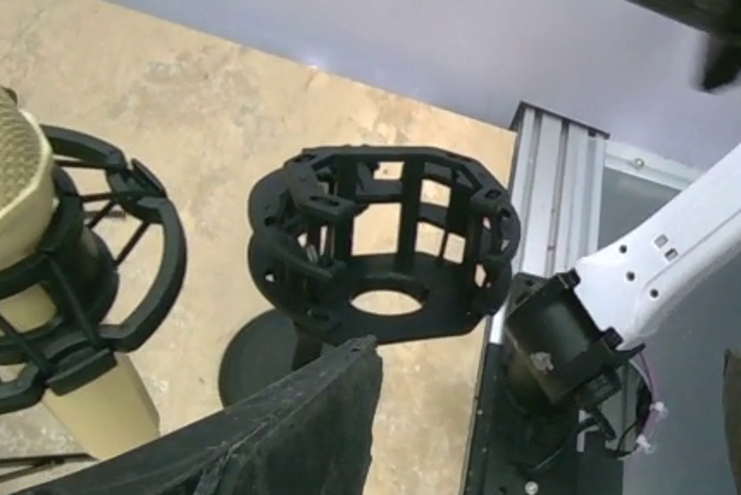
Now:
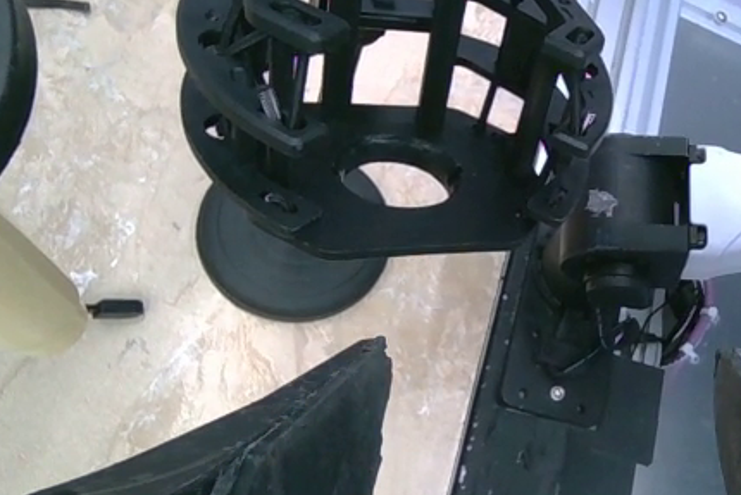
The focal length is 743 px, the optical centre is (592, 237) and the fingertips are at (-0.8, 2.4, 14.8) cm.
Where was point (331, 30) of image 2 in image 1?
[344, 207]
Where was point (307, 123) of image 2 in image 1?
[333, 262]
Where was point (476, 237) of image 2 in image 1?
[442, 329]
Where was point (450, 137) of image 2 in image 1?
[419, 269]
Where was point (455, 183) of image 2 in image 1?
[425, 299]
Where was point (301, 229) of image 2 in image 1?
[331, 329]
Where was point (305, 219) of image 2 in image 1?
[334, 323]
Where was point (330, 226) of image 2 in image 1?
[347, 328]
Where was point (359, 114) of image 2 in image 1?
[357, 262]
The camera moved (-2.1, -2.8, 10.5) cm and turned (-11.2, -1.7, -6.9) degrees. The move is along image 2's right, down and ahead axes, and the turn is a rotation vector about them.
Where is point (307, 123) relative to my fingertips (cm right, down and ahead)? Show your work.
Match in image 1: (333, 262)
Lens distortion: small
Corrected for the turn = (333, 262) rotated by (11.2, 1.7, 6.9) degrees = (361, 86)
Shift in x = 361 - 307 = 54 px
Pixels from centre = 361 - 592 = -231 px
Depth = (focal length × move right - pixels from centre × move ahead) / shift = (743 × (-2.1) - (-231) × 10.5) / 54 = (-1560.3 - (-2425.5)) / 54 = 865.2 / 54 = 16.0 cm
Right of the camera = (x - centre x) × depth / focal length = (307 - 592) × 16.0 / 743 = -6.1 cm
Down from the camera = (y - centre y) × depth / focal length = (123 - 237) × 16.0 / 743 = -2.5 cm
From the fingertips = (right, down, depth) - fingertips = (-6.1, -2.5, 16.0) - (-0.8, 2.4, 14.8) = (-5.3, -4.9, 1.2) cm
Between the fingers? no
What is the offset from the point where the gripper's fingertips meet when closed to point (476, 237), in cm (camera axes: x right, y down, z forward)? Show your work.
Match in image 1: (442, 329)
Lens distortion: small
Corrected for the turn = (442, 329) rotated by (11.2, 1.7, 6.9) degrees = (464, 166)
Shift in y = 166 - 237 = -71 px
Pixels from centre = 166 - 237 = -71 px
Depth = (focal length × move down - pixels from centre × move ahead) / shift = (743 × (-2.8) - (-71) × 10.5) / (-71) = (-2080.4 - (-745.5)) / (-71) = -1334.9 / (-71) = 18.8 cm
Right of the camera = (x - centre x) × depth / focal length = (476 - 592) × 18.8 / 743 = -2.9 cm
Down from the camera = (y - centre y) × depth / focal length = (237 - 237) × 18.8 / 743 = 0.0 cm
From the fingertips = (right, down, depth) - fingertips = (-2.9, 0.0, 18.8) - (-0.8, 2.4, 14.8) = (-2.1, -2.4, 4.0) cm
Between the fingers? no
